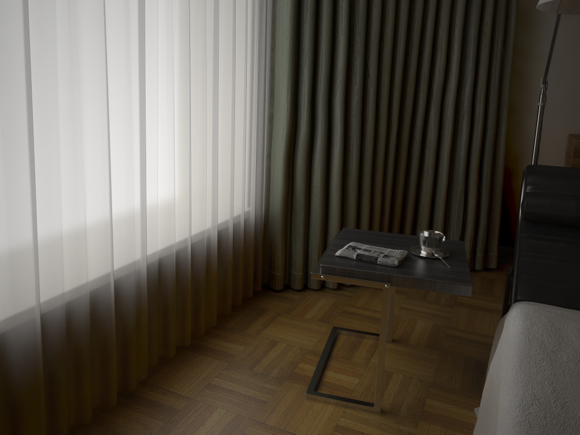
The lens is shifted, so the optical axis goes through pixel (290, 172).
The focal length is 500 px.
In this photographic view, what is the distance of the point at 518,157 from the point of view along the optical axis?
331 centimetres

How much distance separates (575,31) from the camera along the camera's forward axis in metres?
3.07

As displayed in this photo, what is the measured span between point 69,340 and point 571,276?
6.24ft

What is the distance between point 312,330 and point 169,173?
105 centimetres

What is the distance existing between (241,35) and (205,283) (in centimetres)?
112

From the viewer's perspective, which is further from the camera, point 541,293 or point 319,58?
point 319,58

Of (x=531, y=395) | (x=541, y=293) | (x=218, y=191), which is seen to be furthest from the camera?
(x=218, y=191)

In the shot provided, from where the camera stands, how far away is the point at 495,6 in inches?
117

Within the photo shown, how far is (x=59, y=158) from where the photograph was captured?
1435mm

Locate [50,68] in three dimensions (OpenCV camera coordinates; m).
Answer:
(-0.65, -0.28, 1.37)

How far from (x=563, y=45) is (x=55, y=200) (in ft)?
9.95

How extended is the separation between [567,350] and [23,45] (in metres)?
1.62

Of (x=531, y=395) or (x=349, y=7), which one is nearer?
(x=531, y=395)

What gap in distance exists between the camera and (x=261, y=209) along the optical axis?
262cm

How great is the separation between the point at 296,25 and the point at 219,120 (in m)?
0.73

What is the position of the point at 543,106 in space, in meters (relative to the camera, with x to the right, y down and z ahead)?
(1.31, -0.34, 2.58)

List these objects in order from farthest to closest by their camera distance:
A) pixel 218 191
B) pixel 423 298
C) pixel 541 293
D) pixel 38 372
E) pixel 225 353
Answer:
1. pixel 423 298
2. pixel 218 191
3. pixel 225 353
4. pixel 541 293
5. pixel 38 372

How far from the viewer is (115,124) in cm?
165

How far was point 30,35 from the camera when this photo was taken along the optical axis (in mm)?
1340

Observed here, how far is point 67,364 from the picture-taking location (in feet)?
5.14

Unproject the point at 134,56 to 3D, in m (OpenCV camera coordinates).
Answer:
(-0.52, -0.38, 1.66)

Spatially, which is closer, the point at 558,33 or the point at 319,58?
the point at 319,58

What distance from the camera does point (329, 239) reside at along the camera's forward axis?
9.14 ft
